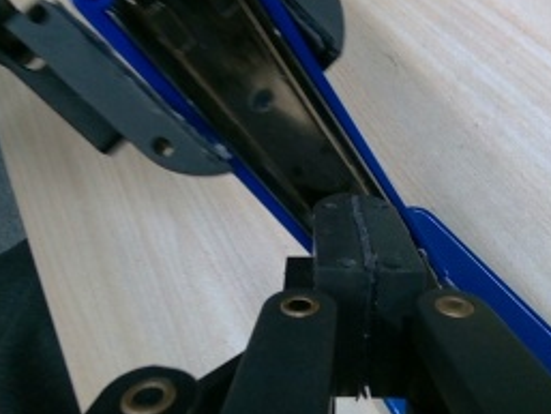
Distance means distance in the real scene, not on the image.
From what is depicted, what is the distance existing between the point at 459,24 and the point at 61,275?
7.86 inches

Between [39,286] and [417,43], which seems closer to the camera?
[417,43]

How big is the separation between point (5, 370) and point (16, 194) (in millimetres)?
82

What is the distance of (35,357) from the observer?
204 millimetres

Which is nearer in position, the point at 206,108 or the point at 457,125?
the point at 206,108

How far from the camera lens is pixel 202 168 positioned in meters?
0.081

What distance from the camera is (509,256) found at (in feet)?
0.491

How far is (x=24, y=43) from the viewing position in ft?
0.262

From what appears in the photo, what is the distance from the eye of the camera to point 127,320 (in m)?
0.191

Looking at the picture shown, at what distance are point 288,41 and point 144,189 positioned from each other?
5.56 inches

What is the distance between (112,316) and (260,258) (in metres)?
0.066

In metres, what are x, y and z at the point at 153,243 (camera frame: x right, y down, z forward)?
(-0.051, 0.015, 0.199)

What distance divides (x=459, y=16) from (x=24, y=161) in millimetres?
216

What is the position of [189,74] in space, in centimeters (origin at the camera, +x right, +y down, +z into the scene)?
(-1.5, -2.4, 8.5)

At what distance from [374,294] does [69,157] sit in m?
0.205

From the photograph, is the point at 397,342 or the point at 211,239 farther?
the point at 211,239

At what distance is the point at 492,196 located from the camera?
15.8 centimetres

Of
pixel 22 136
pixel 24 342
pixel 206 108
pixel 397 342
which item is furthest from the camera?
pixel 22 136

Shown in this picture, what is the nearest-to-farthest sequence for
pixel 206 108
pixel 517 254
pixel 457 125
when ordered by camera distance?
pixel 206 108 → pixel 517 254 → pixel 457 125

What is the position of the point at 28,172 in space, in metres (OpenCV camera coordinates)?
(-0.121, -0.017, 0.238)

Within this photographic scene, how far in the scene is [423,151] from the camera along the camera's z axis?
17.2cm

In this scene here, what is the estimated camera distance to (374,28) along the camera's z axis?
0.198 metres

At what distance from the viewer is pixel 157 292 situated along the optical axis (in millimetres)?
191
